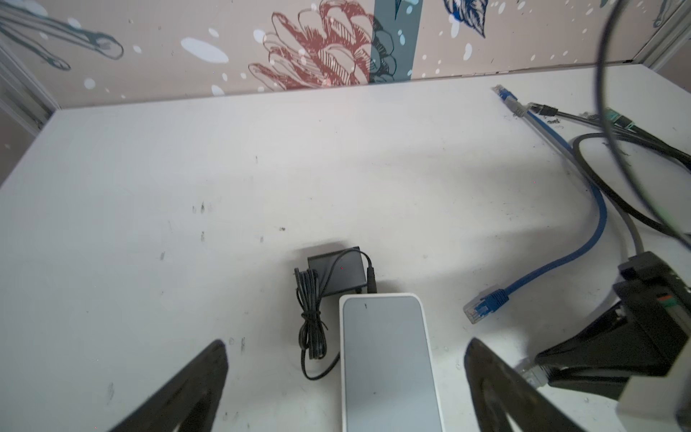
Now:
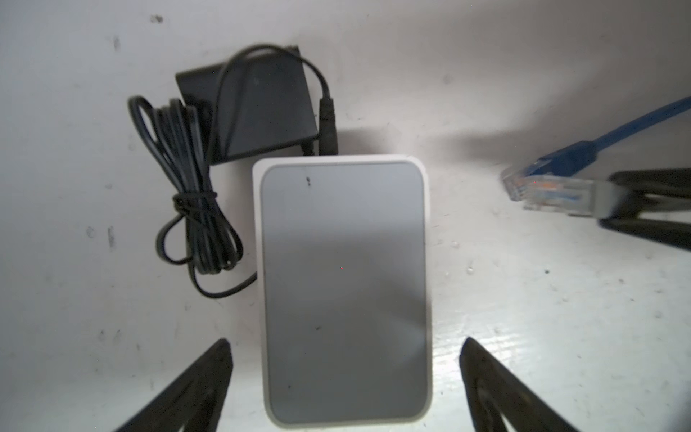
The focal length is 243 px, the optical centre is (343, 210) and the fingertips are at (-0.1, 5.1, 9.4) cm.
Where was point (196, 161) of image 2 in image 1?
[316, 296]
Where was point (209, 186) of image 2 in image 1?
[318, 308]
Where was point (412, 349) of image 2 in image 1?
[428, 405]
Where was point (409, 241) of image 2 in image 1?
[418, 338]
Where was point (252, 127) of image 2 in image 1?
[337, 280]
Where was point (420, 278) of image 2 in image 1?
[428, 362]
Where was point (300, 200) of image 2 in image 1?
[362, 315]
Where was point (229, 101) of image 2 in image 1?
[329, 269]
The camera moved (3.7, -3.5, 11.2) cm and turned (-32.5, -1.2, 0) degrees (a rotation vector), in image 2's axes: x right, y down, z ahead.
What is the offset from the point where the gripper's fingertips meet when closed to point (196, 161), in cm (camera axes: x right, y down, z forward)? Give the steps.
Same point in image 1: (316, 296)
Lens distortion: small
Corrected for the turn = (316, 296) rotated by (32.5, 1.2, 0) degrees = (322, 154)
Shift in x = 322 - 196 = 126 px
Pixels from centre = 322 - 343 = -21 px
Depth = (focal length * move right - pixels from centre * move ahead) / shift = (243 * 3.7 - (-21) * 11.2) / 126 = (899.1 - (-235.2)) / 126 = 1134.3 / 126 = 9.0 cm
Right of the camera = (x - centre x) * depth / focal length = (196 - 343) * 9.0 / 243 = -5.4 cm
Down from the camera = (y - centre y) * depth / focal length = (161 - 210) * 9.0 / 243 = -1.8 cm
From the fingertips = (right, down, depth) - fingertips = (-5.4, -1.8, 9.0) - (-0.1, 5.1, 9.4) = (-5.3, -6.9, -0.4) cm
Is that point where the fingertips would close? no
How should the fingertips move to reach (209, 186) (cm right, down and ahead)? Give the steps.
Same point in image 1: (318, 308)
Lens distortion: small
Corrected for the turn = (318, 308) rotated by (32.5, 1.2, 0) degrees = (325, 165)
Shift in x = 325 - 209 = 116 px
Pixels from centre = 325 - 343 = -18 px
Depth = (focal length * move right - pixels from centre * move ahead) / shift = (243 * 3.7 - (-18) * 11.2) / 116 = (899.1 - (-201.6)) / 116 = 1100.7 / 116 = 9.5 cm
Right of the camera = (x - centre x) * depth / focal length = (209 - 343) * 9.5 / 243 = -5.2 cm
Down from the camera = (y - centre y) * depth / focal length = (186 - 210) * 9.5 / 243 = -0.9 cm
From the fingertips = (right, down, depth) - fingertips = (-5.2, -0.9, 9.5) - (-0.1, 5.1, 9.4) = (-5.1, -6.0, 0.1) cm
Is that point where the fingertips would close? no
